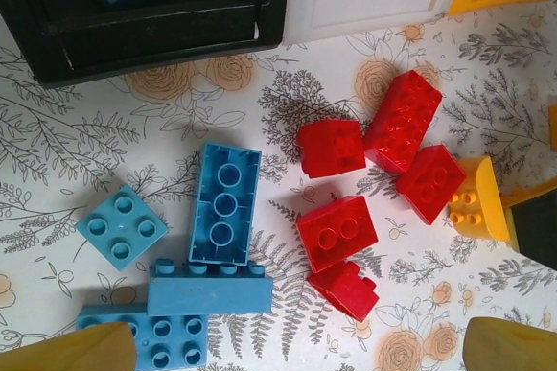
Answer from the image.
1. If you extend the line from the red bricks at x=338, y=230 through the blue bricks at x=221, y=204 beyond the blue bricks at x=221, y=204, does it keep heading right or left horizontally?
left
2. Would pushing the red bricks at x=338, y=230 to the right, as seen from the camera, move it toward the blue bricks at x=221, y=204?
no
